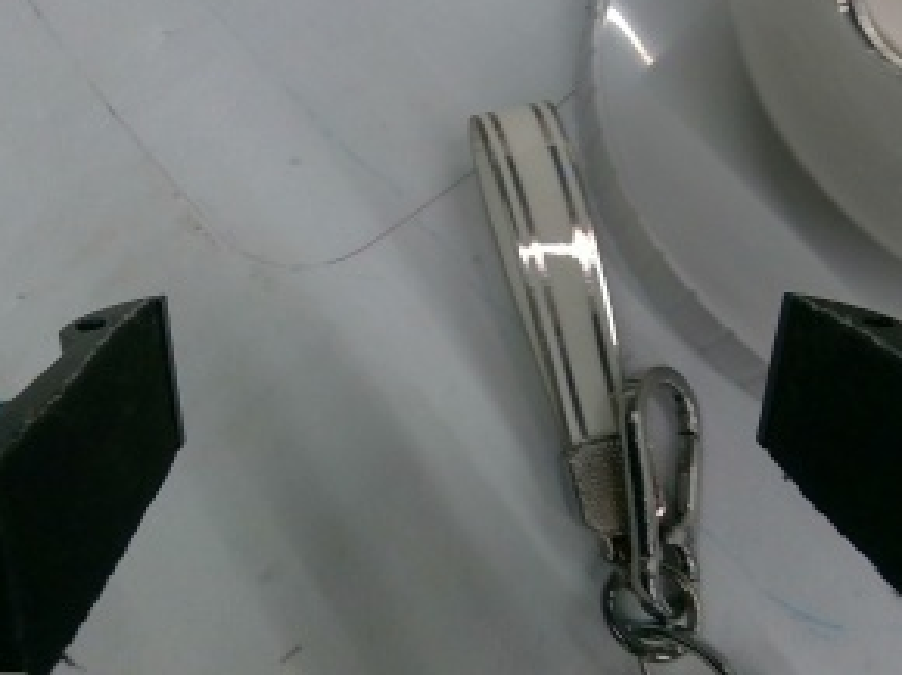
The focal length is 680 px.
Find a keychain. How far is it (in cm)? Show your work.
Position in the image: (542, 225)
Edges: (554, 408), (677, 373)
Apparent size = sqrt((677 - 554)**2 + (408 - 373)**2) = 128 px
Real size ~ 2.5 cm
Distance = focal length * real size / apparent size = 680 * 2.5 / 128 = 13.3 cm
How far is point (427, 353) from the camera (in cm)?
14.5
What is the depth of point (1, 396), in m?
0.146
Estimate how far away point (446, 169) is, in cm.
15.8
